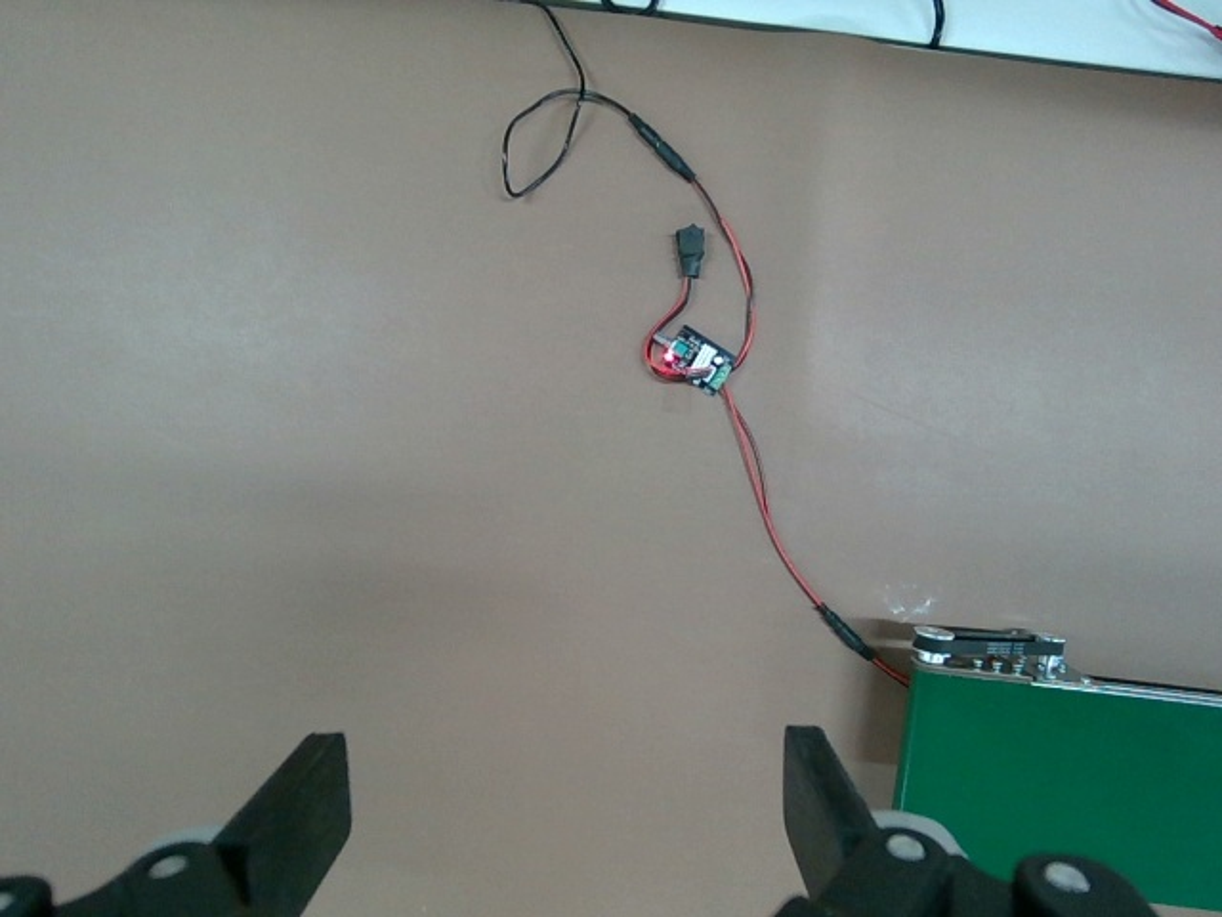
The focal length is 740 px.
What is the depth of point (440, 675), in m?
0.597
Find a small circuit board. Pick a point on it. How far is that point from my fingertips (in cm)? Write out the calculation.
Where the fingertips would meet: at (570, 746), depth ≈ 16.4 cm
Small circuit board: at (694, 354), depth ≈ 56.6 cm
Ahead = object depth − fingertip depth = 56.6 − 16.4 = 40.2 cm
Right of the fingertips ≈ 6.9 cm
Down from the fingertips ≈ -14.8 cm
Straight-line distance = √(ahead² + right² + down²) = √(40.2² + 6.9² + (-14.8)²) = 43.4 cm
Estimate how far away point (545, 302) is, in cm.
57.5
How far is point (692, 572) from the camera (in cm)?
58.8
